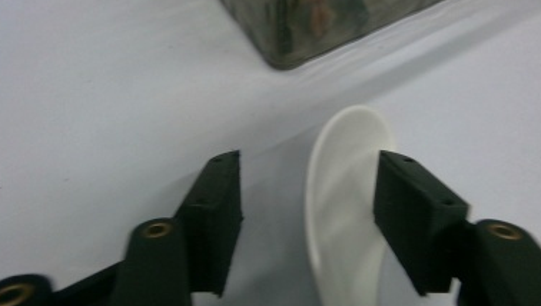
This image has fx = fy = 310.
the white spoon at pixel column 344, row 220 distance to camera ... 9.5 cm
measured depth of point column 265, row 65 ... 14.3 cm
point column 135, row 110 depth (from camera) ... 13.3 cm
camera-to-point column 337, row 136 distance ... 11.0 cm
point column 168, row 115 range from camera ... 13.2 cm
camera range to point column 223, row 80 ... 13.9 cm
